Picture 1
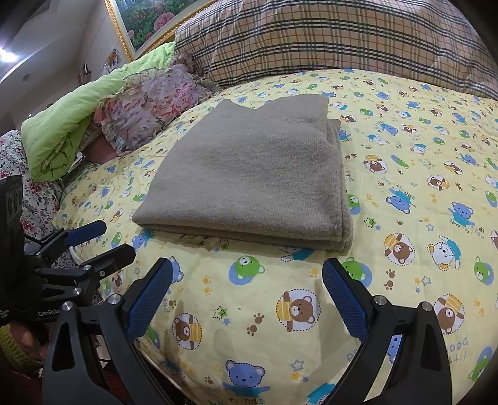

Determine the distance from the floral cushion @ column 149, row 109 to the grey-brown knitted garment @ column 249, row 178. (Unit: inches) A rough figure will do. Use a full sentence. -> The floral cushion @ column 149, row 109 and the grey-brown knitted garment @ column 249, row 178 are 22 in apart.
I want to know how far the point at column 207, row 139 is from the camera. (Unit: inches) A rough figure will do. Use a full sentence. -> The point at column 207, row 139 sits 9 in from the camera.
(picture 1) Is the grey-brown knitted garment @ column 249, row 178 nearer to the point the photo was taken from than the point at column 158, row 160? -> yes
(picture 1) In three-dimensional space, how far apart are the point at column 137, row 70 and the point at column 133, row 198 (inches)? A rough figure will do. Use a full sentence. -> As the crow flies, the point at column 137, row 70 to the point at column 133, row 198 is 23 in.
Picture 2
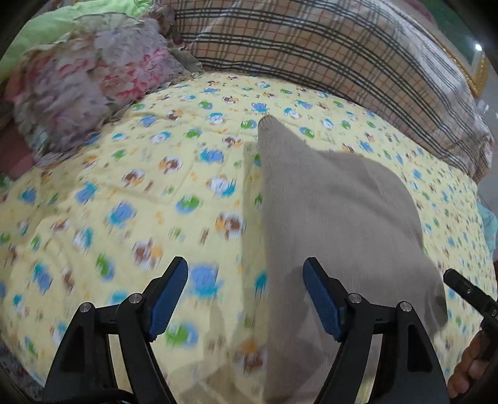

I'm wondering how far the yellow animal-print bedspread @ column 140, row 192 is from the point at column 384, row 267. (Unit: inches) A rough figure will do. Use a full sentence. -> The yellow animal-print bedspread @ column 140, row 192 lies at a distance from the point at column 384, row 267 of about 11 in.
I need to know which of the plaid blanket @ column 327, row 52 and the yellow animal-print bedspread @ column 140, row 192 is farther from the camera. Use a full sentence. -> As for the plaid blanket @ column 327, row 52 and the yellow animal-print bedspread @ column 140, row 192, the farther away is the plaid blanket.
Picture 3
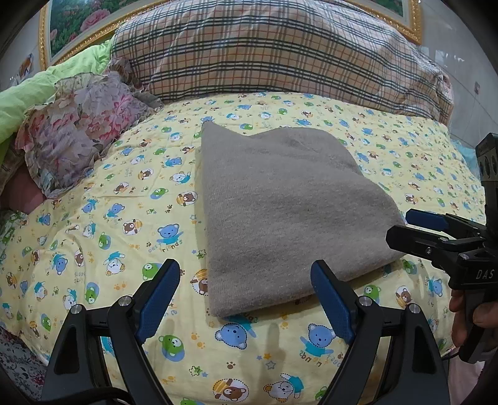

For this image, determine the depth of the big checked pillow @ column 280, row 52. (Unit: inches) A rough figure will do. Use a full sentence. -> The big checked pillow @ column 280, row 52 sits 17 in from the camera.
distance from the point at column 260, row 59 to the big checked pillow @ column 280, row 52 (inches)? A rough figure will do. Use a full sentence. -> A string stretched from the point at column 260, row 59 to the big checked pillow @ column 280, row 52 would measure 3 in.
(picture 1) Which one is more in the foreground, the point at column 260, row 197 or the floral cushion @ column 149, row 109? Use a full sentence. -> Measured from the camera, the closer of the point at column 260, row 197 and the floral cushion @ column 149, row 109 is the point at column 260, row 197.
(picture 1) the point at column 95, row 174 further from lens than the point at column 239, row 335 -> yes
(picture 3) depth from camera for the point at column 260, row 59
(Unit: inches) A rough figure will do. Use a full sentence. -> The point at column 260, row 59 is at a depth of 18 in.
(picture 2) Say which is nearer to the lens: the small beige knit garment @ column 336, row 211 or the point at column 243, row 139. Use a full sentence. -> Looking at the small beige knit garment @ column 336, row 211 and the point at column 243, row 139, what sits nearer the lens is the small beige knit garment @ column 336, row 211.
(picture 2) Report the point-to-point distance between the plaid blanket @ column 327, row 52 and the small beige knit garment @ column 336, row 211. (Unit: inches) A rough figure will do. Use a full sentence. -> The vector from the plaid blanket @ column 327, row 52 to the small beige knit garment @ column 336, row 211 has a length of 18 in.
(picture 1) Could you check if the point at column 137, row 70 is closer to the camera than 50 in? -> yes
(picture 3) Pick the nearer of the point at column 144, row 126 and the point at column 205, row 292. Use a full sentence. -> Of the two, the point at column 144, row 126 and the point at column 205, row 292, the one nearest the camera is the point at column 205, row 292.
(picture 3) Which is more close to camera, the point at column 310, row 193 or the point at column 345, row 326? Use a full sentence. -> Of the point at column 310, row 193 and the point at column 345, row 326, the shallower in depth is the point at column 345, row 326.
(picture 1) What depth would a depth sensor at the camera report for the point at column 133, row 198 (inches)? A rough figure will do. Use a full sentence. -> The distance between the lens and the point at column 133, row 198 is 12 in.
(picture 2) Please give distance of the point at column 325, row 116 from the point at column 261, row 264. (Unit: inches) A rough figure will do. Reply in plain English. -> Straight-line distance, the point at column 325, row 116 to the point at column 261, row 264: 14 in.
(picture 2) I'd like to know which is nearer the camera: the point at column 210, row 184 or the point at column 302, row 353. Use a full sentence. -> Between the point at column 210, row 184 and the point at column 302, row 353, the one that comes first in depth is the point at column 302, row 353.
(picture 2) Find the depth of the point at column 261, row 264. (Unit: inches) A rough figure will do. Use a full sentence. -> The estimated depth of the point at column 261, row 264 from the camera is 8 in.
